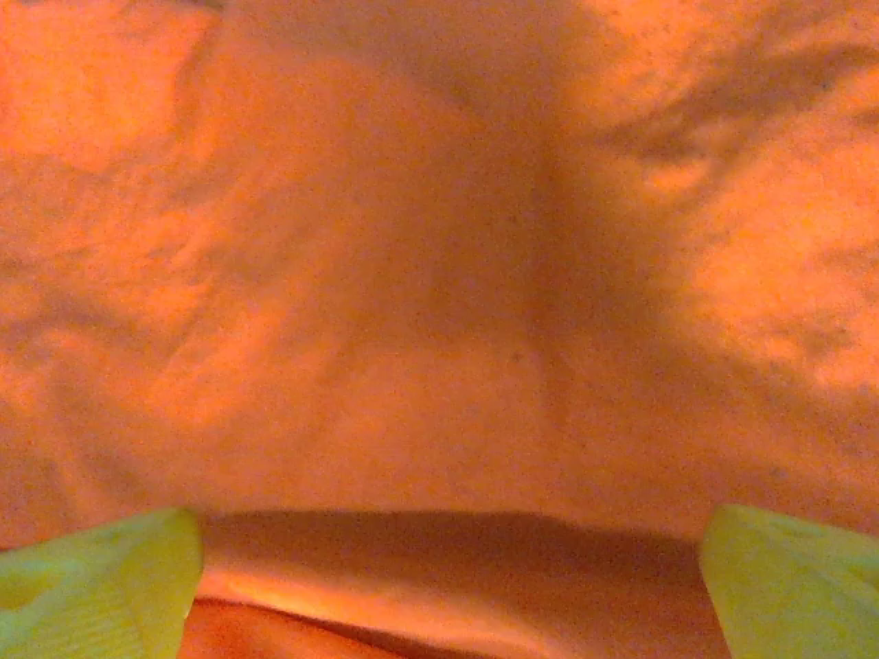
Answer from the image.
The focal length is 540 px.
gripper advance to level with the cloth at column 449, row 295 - 98 millimeters
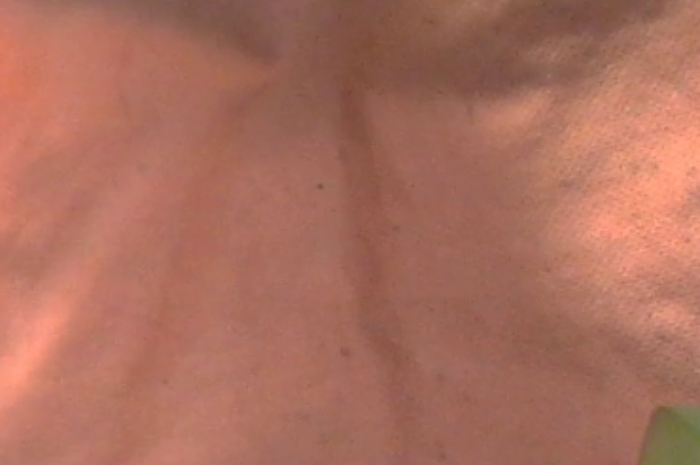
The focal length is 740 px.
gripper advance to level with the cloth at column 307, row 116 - 115 millimeters
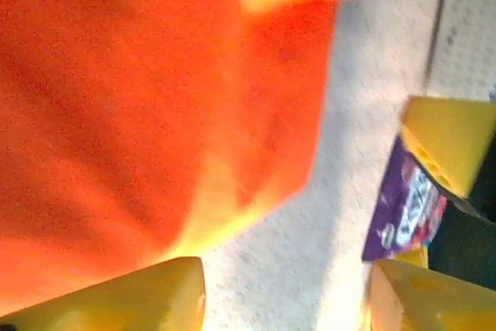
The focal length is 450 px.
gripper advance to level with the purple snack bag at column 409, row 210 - 311 millimeters
